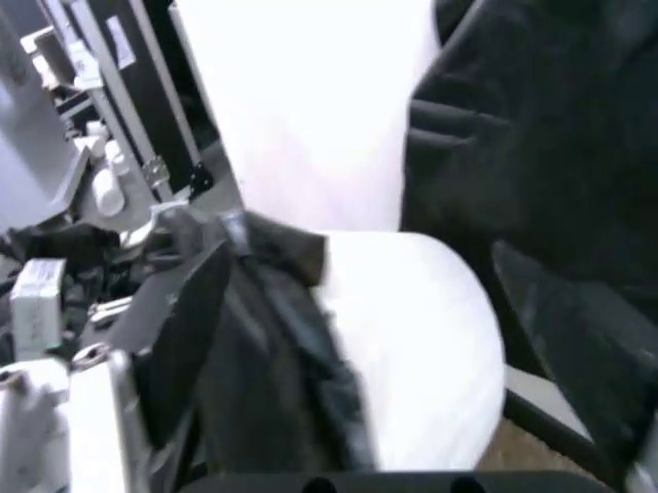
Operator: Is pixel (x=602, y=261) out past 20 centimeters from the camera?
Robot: Yes.
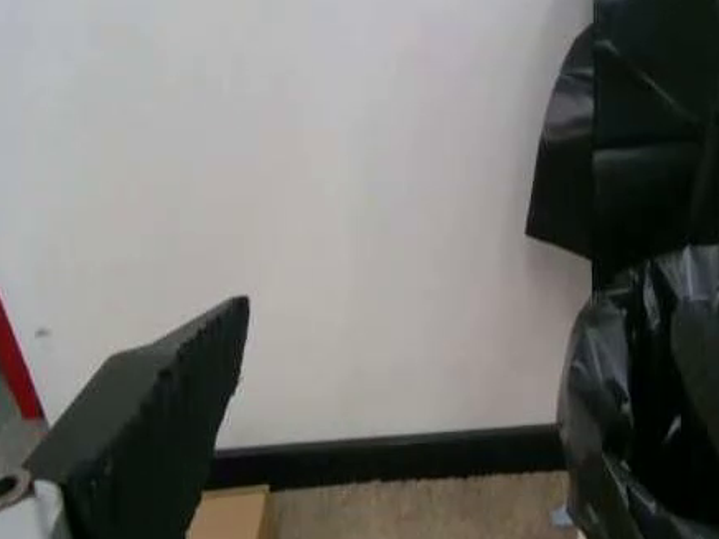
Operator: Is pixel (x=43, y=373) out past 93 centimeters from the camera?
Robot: No.
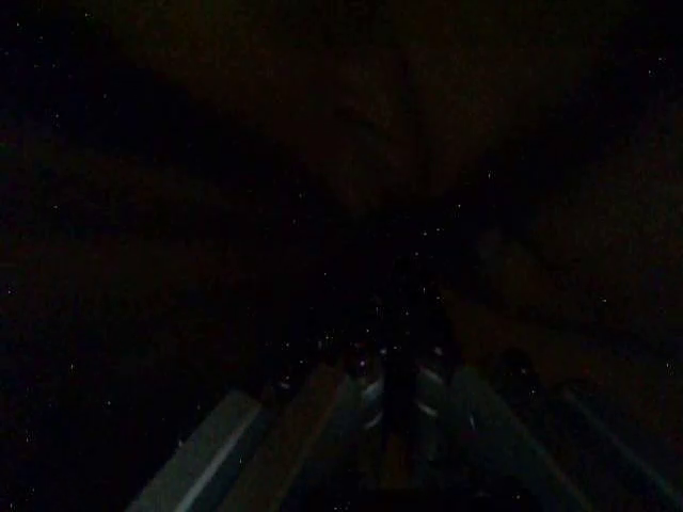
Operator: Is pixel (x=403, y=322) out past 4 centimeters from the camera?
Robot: Yes.
